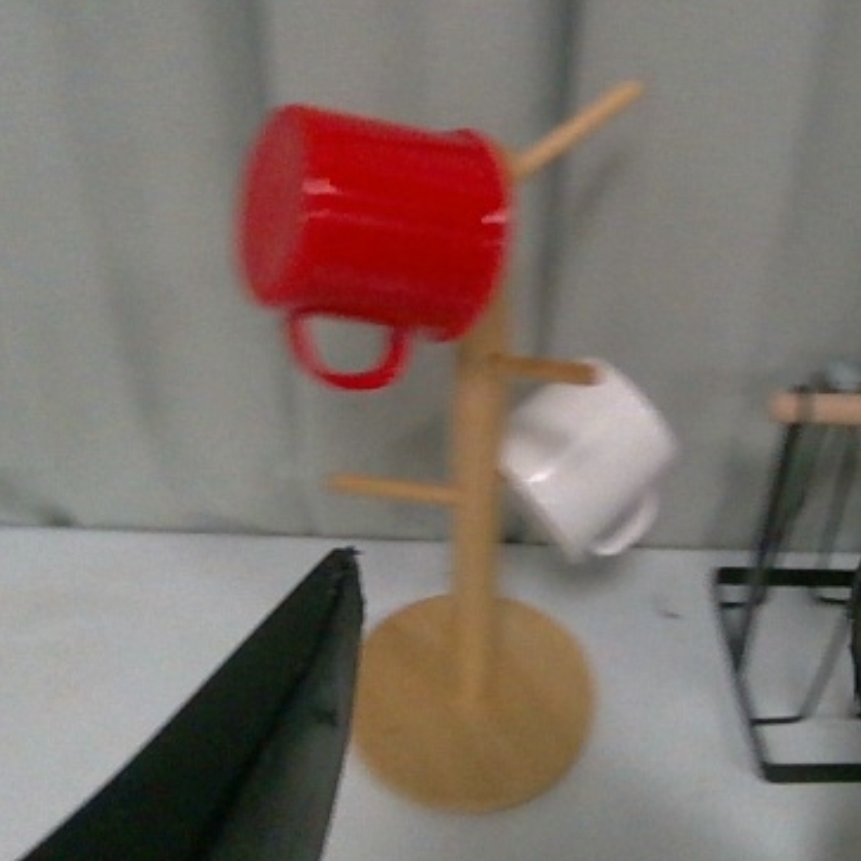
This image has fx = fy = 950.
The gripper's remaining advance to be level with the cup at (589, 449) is 249mm.
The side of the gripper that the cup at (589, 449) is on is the right.
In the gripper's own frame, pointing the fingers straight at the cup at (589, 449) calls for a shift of 28mm right and 163mm down.
